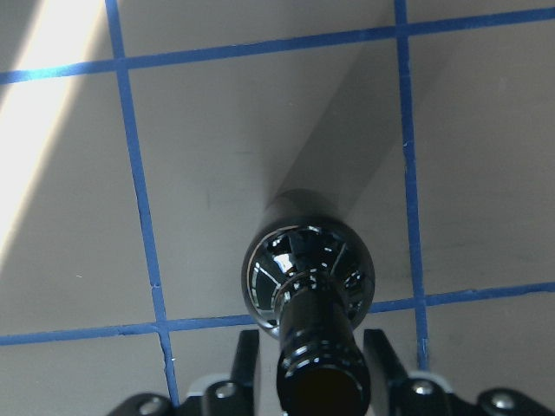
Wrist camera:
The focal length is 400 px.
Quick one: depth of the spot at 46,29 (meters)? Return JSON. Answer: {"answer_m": 0.34}
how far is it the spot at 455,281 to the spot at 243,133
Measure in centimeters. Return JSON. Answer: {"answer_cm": 24}
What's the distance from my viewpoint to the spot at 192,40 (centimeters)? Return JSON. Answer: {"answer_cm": 34}
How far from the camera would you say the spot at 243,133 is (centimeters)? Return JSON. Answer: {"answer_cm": 35}
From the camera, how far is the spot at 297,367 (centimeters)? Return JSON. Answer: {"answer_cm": 13}
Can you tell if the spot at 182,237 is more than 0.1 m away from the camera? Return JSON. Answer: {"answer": true}
